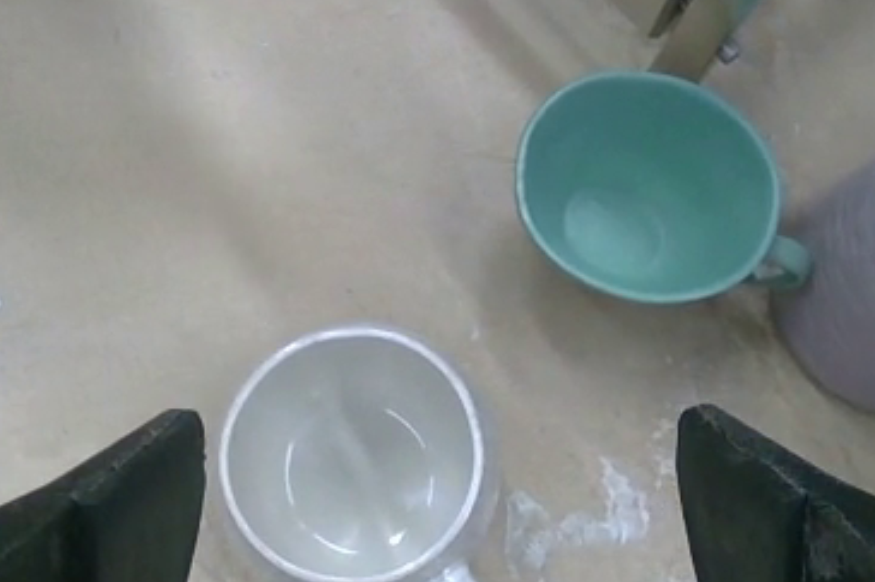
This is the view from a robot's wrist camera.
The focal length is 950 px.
In image terms, the vertical direction the white cup at (359, 450) must move to reach the teal cup at (647, 181) is up.
To line up with the gripper, the teal cup at (647, 181) must be moved to the left in this image.
The side of the image the white cup at (359, 450) must move toward to reach the teal cup at (647, 181) is the right.
